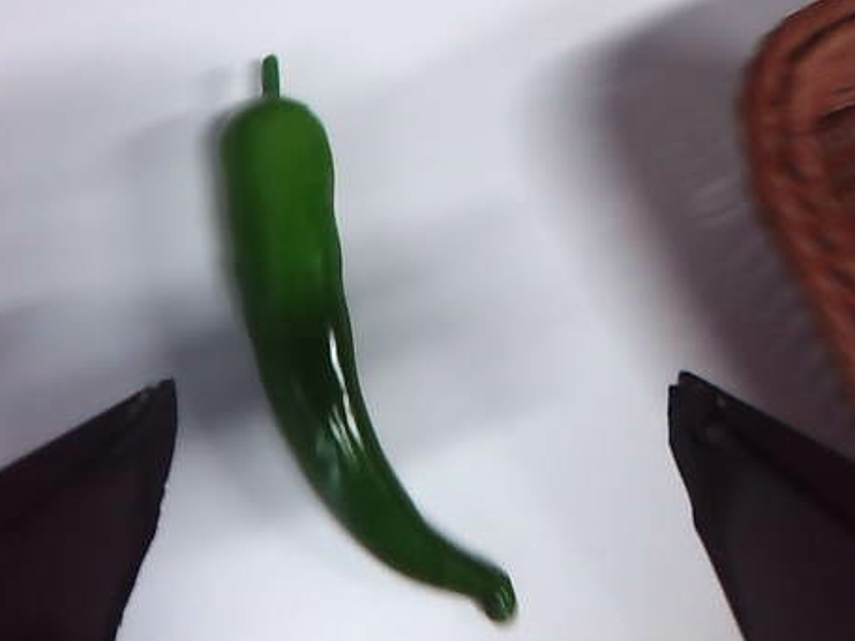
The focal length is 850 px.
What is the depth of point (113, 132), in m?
0.259
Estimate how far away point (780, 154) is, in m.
0.238
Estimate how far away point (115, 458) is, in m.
0.092
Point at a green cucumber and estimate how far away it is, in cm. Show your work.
Position in the image: (319, 347)
Endpoints: (232, 110), (428, 585)
Size in pixels = sqrt((428 - 232)^2 + (585 - 110)^2) = 514 px
True size ≈ 14.7 cm
Depth = focal length * true size / size in pixels = 850 * 14.7 / 514 = 24.3 cm
